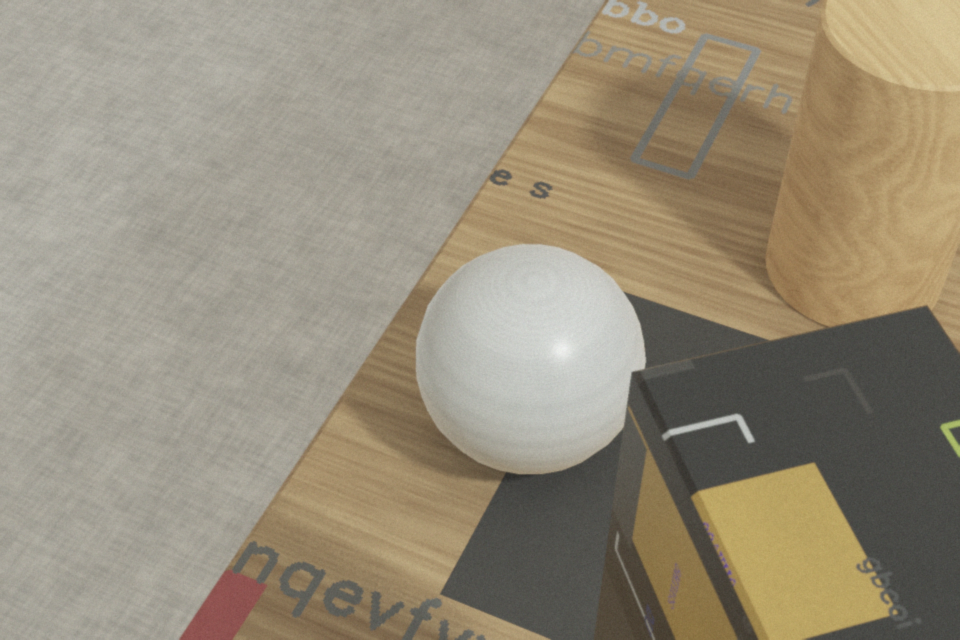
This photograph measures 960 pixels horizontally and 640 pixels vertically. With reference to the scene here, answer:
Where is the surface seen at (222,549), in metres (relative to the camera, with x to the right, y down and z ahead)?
(-0.218, 0.194, 1.237)

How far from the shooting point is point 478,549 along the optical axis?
35.8 cm

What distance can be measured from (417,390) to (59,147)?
1.275 meters

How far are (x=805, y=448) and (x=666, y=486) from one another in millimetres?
17

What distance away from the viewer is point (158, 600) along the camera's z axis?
3.947 feet

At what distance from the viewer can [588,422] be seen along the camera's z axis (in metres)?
0.341

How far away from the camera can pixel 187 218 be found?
1.502 metres

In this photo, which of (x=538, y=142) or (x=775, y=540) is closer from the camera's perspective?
(x=775, y=540)

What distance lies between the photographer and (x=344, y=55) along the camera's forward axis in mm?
1683

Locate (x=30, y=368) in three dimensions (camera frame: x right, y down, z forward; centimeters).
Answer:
(-42.0, 4.5, 136.6)

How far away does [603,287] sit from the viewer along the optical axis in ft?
1.140

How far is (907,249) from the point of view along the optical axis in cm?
38.1

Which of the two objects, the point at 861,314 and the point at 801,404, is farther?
the point at 861,314

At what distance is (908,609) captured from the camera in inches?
6.24

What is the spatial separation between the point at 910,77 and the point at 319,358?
1070 millimetres

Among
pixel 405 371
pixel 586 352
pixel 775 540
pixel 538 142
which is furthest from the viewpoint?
pixel 538 142

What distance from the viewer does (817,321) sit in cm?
40.8

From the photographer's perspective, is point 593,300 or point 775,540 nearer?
point 775,540

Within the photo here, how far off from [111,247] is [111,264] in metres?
0.024

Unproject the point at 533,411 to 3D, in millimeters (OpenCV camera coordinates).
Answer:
(12, 21, 336)

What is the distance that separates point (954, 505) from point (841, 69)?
0.205 meters

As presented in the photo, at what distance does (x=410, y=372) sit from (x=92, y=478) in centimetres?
95.3

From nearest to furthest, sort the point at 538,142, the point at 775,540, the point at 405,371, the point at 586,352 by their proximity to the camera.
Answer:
the point at 775,540, the point at 586,352, the point at 405,371, the point at 538,142
